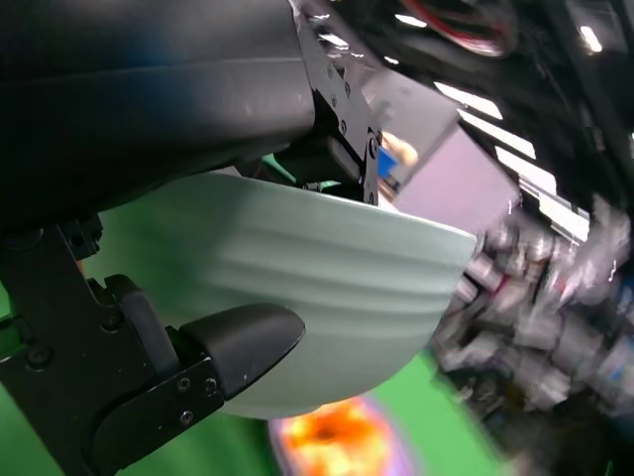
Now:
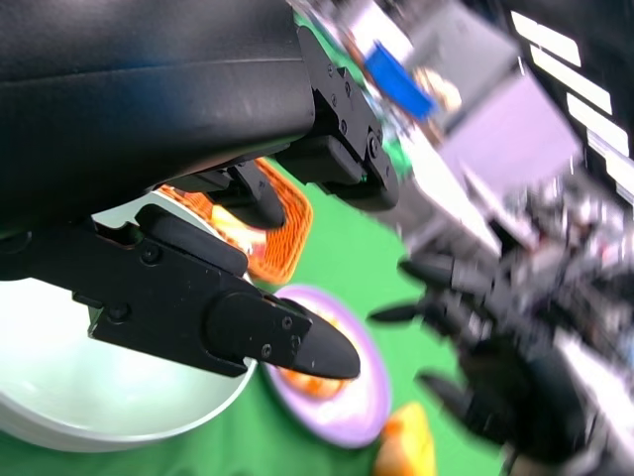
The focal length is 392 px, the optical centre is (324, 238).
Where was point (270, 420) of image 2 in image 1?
out of view
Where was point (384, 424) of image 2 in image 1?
out of view
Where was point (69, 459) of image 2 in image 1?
out of view
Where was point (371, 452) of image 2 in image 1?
out of view
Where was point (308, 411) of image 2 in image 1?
out of view
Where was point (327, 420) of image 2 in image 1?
out of view
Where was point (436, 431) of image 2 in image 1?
out of view
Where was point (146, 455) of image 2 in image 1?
out of view
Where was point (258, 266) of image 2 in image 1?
hidden
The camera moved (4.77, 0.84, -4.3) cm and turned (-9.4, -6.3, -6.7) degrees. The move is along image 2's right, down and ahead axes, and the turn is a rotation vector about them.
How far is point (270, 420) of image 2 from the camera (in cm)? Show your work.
Same point in image 1: out of view, so can't triangulate
Estimated depth: about 37.9 cm
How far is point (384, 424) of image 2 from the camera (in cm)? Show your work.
Same point in image 1: out of view, so can't triangulate
Estimated depth: about 45.2 cm
